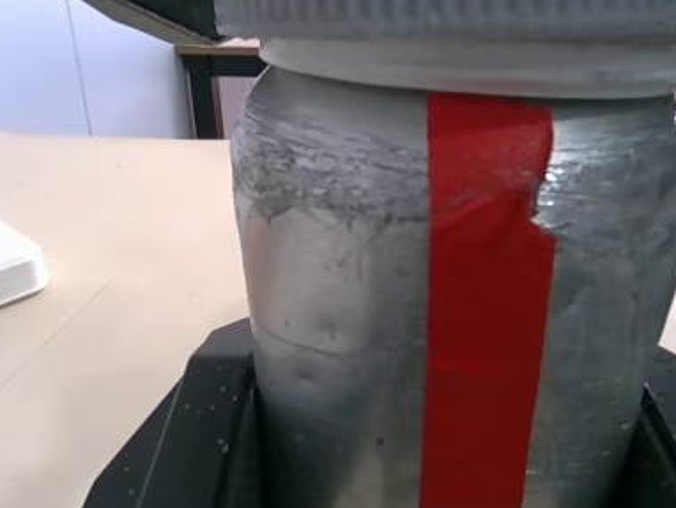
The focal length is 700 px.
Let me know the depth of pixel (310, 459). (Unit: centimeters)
Pixel (310, 459) sits about 6.7 cm away.

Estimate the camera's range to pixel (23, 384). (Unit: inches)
14.3 in.

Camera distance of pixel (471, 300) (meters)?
About 0.057 m.

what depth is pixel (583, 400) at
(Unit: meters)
0.060 m from the camera.

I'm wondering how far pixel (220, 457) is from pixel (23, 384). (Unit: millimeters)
I get 339 mm.

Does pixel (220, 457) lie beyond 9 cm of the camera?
No

